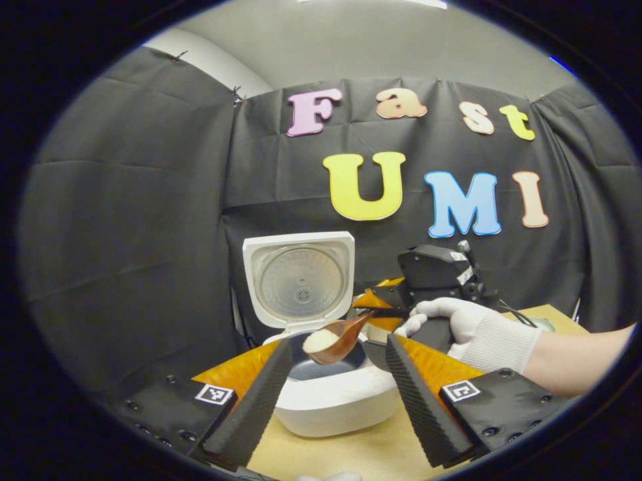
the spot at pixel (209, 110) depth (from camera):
0.801 metres
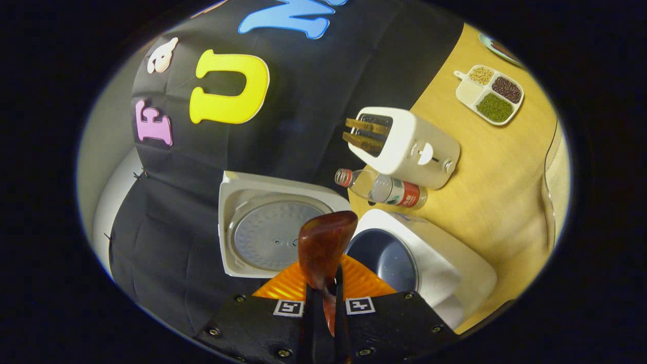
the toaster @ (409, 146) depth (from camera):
0.219 metres
